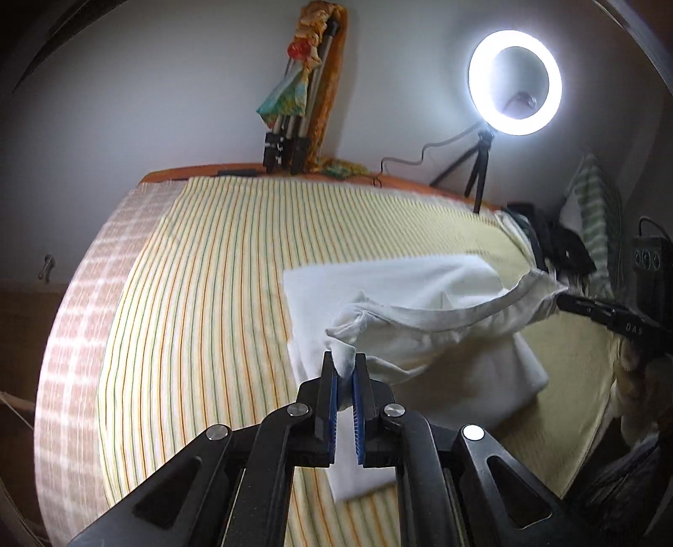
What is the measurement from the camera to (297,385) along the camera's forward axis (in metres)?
0.185

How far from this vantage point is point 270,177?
1.358 feet

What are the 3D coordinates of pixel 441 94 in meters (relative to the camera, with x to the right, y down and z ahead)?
(0.214, -0.411, 0.394)

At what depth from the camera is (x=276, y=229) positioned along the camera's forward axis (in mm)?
308

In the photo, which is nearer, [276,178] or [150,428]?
[150,428]

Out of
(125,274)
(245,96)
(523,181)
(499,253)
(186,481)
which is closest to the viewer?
(186,481)

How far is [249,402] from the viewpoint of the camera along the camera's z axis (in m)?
0.168

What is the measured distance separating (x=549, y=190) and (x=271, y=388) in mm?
1023

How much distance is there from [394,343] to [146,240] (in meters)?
0.310

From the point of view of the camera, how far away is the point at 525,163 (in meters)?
0.555

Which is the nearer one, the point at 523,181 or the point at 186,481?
the point at 186,481

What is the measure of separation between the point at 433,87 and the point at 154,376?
2.084 ft

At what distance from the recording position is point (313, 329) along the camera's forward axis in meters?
0.210

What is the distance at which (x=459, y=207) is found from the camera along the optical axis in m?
0.512

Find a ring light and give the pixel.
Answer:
(515, 82)

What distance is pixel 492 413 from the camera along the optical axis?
0.179 m

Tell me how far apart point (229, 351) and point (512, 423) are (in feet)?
0.902

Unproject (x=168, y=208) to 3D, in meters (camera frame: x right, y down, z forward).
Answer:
(-0.250, -0.119, 0.304)

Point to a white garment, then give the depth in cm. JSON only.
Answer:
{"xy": [379, 290], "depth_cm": 24.0}

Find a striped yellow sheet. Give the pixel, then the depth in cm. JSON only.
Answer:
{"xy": [202, 274], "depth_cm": 23.7}
